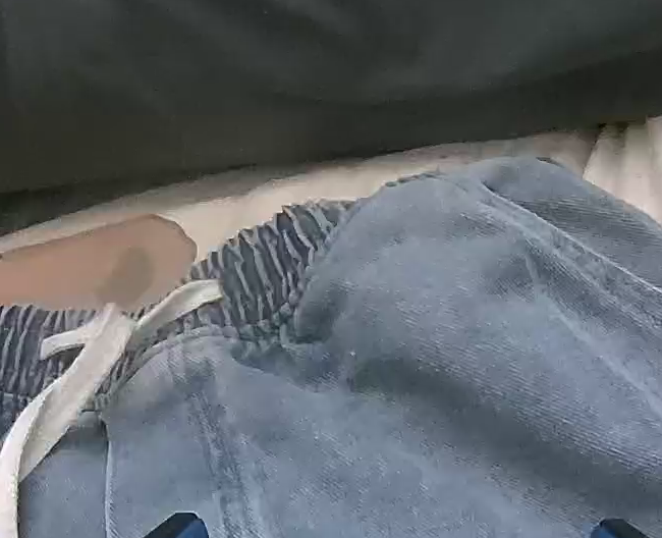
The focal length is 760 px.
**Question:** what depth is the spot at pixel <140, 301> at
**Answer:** 31.0 centimeters

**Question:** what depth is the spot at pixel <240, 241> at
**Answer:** 28.2 centimeters

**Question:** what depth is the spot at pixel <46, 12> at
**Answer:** 27.1 centimeters

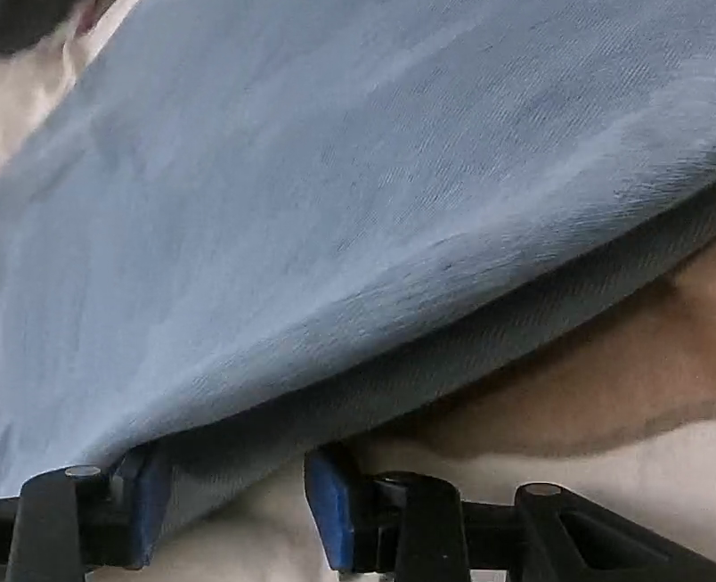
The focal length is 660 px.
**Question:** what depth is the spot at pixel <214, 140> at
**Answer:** 22.9 centimeters

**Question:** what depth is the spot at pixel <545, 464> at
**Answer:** 12.3 centimeters

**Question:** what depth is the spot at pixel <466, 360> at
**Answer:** 11.7 centimeters

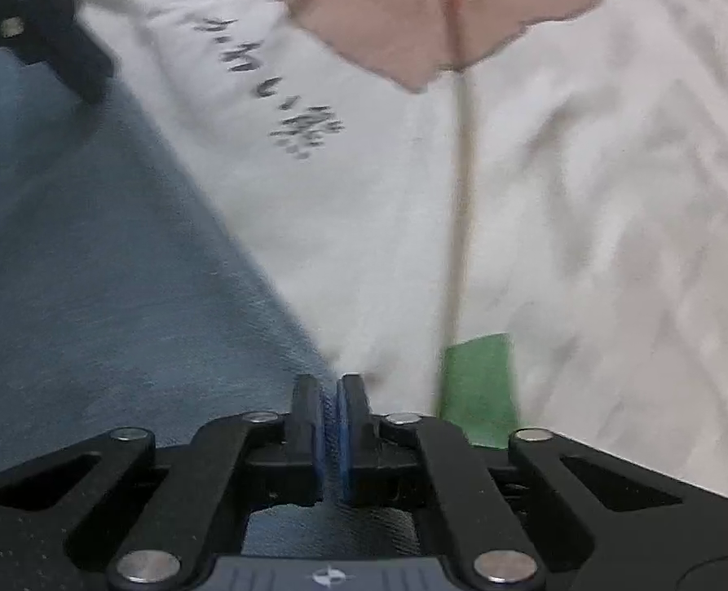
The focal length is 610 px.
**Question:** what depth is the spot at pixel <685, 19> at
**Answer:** 25.9 centimeters

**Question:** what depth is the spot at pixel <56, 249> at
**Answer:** 19.4 centimeters

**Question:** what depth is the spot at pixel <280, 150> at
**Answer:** 22.0 centimeters

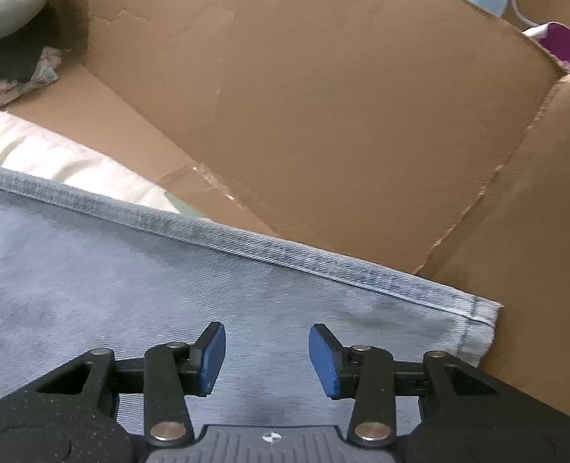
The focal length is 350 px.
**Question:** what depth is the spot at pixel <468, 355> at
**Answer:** 18.7 centimeters

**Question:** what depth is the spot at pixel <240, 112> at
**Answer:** 26.7 centimeters

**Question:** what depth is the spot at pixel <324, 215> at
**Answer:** 25.8 centimeters

